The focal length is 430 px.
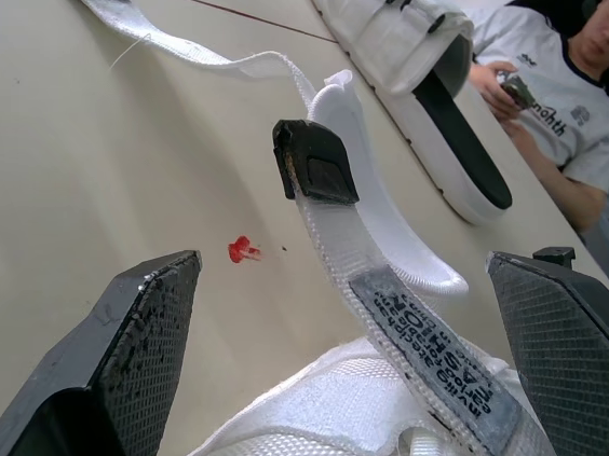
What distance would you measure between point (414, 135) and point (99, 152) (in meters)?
0.238

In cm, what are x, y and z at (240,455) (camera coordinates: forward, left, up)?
(8.7, 1.3, -4.8)

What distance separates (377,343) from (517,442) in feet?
0.092

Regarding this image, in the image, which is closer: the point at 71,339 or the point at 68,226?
the point at 71,339

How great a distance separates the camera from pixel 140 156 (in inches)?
5.61

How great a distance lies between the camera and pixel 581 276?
0.249 ft

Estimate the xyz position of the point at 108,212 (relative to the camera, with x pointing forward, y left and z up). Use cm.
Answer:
(12.4, 5.7, 0.4)

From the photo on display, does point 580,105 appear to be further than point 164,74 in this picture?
Yes

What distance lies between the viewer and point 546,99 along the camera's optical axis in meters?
0.932

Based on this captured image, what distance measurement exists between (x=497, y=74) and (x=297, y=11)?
0.737 meters

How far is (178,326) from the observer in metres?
0.088

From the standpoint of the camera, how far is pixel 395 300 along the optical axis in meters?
0.085

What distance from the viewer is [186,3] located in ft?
0.699

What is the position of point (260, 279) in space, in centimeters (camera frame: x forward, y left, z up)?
(15.2, 1.5, -1.9)

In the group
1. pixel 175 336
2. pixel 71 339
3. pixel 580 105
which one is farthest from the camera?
pixel 580 105

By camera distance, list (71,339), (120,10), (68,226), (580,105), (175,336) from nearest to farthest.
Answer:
(71,339) → (175,336) → (68,226) → (120,10) → (580,105)

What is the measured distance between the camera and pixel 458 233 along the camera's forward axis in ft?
0.982

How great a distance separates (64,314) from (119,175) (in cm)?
4.9

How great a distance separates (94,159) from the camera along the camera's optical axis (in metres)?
0.130

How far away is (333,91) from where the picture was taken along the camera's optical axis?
0.124 metres

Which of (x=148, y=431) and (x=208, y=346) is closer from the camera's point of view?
(x=148, y=431)

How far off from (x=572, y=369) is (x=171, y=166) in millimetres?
130

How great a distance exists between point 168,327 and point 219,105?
0.421 feet
